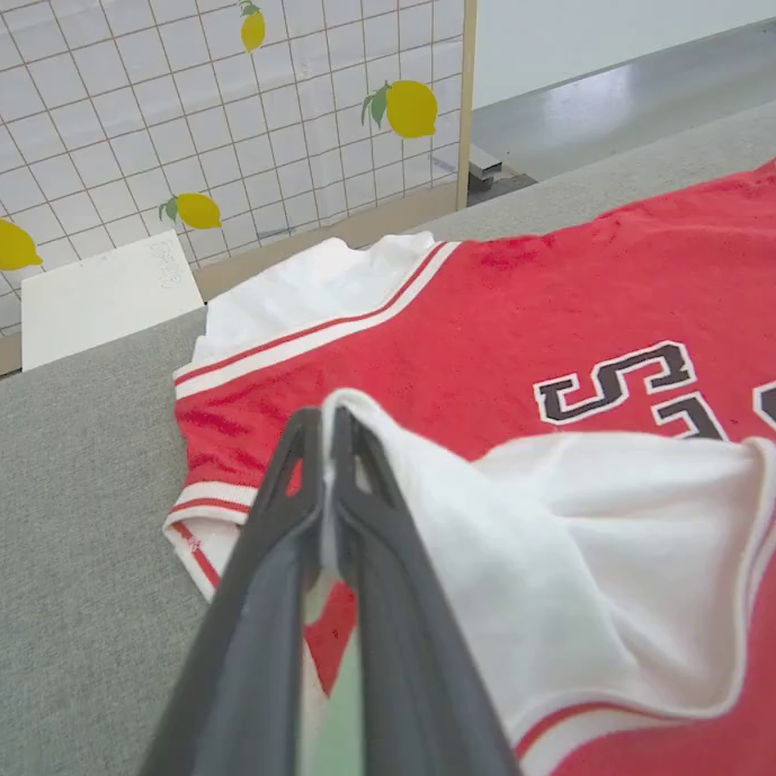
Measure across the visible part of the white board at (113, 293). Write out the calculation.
Real span ≈ 22.4 cm
Opposite edges: (23, 325), (189, 267)
Span in the image = sqrt((189 - 23)^2 + (325 - 267)^2) = 176 px
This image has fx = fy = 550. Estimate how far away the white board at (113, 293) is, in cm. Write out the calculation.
Depth = focal length * real span / span in the image = 550 * 22.4 / 176 = 70.0 cm
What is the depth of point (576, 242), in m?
0.274
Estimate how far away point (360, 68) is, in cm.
72.4
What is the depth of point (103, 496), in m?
0.234
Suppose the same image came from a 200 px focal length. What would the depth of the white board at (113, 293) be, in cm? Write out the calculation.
Depth = focal length * real span / span in the image = 200 * 22.4 / 176 = 25.5 cm
